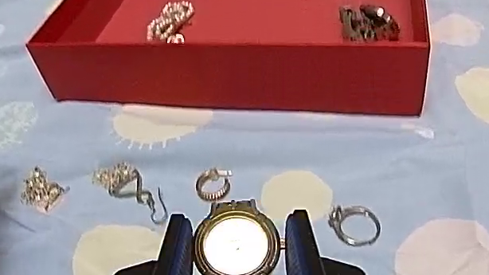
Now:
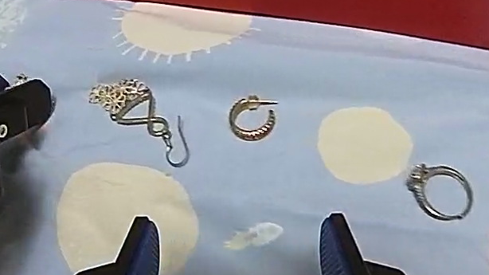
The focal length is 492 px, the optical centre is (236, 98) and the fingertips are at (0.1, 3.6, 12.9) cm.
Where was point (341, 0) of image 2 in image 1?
[280, 91]
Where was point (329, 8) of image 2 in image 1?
[271, 98]
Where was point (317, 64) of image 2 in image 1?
[261, 142]
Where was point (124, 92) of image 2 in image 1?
[118, 173]
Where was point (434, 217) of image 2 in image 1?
[349, 244]
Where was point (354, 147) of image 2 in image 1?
[288, 200]
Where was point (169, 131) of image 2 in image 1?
[152, 199]
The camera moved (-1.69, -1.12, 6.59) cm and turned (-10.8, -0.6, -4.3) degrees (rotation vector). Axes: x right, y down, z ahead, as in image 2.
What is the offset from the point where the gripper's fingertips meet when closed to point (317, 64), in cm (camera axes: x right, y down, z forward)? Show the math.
Same point in image 1: (261, 142)
Lens distortion: small
Corrected for the turn = (261, 142) rotated by (10.8, 0.6, 4.3) degrees = (266, 51)
Disparity in x = 266 - 317 = -51 px
Pixels from centre = 266 - 236 = 30 px
Depth = (focal length * move right - pixels from centre * move ahead) / disparity = (492 * (-1.69) - 30 * 6.59) / (-51) = (-831.48 - 197.7) / (-51) = -1029.18 / (-51) = 20.2 cm
Right of the camera = (x - centre x) * depth / focal length = (317 - 236) * 20.2 / 492 = 3.3 cm
Down from the camera = (y - centre y) * depth / focal length = (64 - 98) * 20.2 / 492 = -1.4 cm
Offset = (right, down, depth) - fingertips = (3.3, -1.4, 20.2) - (0.1, 3.6, 12.9) = (3.2, -5.0, 7.3) cm
If I closed now, would that point be between the fingertips? no
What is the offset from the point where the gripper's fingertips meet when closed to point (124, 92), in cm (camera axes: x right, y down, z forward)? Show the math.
Same point in image 1: (118, 173)
Lens distortion: too large to triangulate
Depth by eye: about 20.3 cm
Right of the camera = (x - centre x) * depth / focal length = (124 - 236) * 20.3 / 492 = -4.6 cm
Down from the camera = (y - centre y) * depth / focal length = (92 - 98) * 20.3 / 492 = -0.2 cm
Offset = (right, down, depth) - fingertips = (-4.6, -0.2, 20.3) - (0.1, 3.6, 12.9) = (-4.7, -3.8, 7.4) cm
If I closed now, would that point be between the fingertips? no
